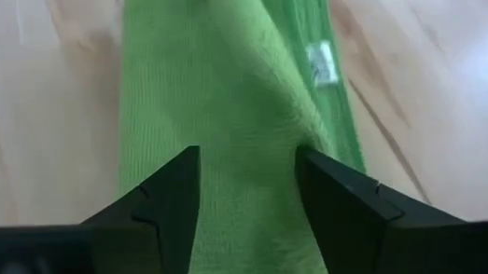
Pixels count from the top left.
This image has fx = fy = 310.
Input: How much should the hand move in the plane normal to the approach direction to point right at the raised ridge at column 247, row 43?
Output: 0.3 cm to the left / 3.8 cm up
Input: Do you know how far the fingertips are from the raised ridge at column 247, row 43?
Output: 4.3 cm
